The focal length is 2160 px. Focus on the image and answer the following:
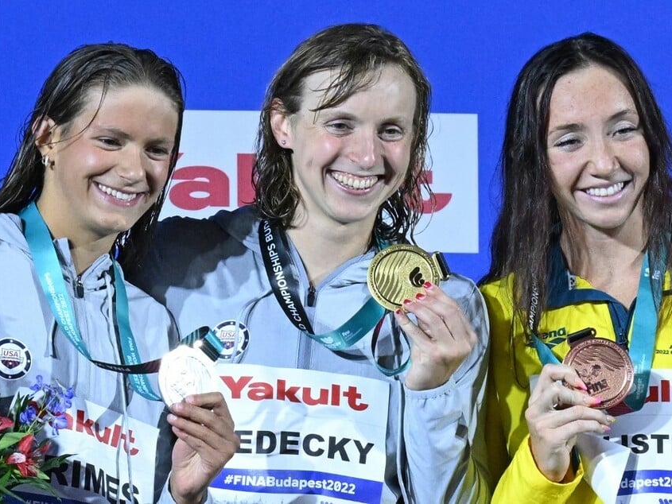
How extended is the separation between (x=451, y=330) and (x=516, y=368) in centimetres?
53

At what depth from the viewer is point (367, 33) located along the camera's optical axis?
543 centimetres

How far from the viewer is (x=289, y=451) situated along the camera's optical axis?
533cm

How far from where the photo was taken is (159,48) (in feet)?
19.8

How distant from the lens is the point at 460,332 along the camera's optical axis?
4928 millimetres

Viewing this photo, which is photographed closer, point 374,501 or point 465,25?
point 374,501

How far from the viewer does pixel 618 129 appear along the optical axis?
5238mm

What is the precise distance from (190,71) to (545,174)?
120 centimetres

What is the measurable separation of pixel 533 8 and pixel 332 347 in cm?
145

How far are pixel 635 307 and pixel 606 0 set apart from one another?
1.37 meters

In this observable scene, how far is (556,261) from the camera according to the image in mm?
5477

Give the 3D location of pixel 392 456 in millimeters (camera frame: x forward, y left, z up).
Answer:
(5316, -139, -505)

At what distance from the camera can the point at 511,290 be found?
5.49 metres

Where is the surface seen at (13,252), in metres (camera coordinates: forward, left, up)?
(5.20, 0.78, 0.00)

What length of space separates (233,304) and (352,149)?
0.50 meters

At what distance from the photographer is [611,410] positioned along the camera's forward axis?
518 centimetres

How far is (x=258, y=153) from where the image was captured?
564cm

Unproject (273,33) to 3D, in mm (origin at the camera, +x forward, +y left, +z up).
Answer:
(6118, 176, 619)

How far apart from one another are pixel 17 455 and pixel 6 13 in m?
2.03
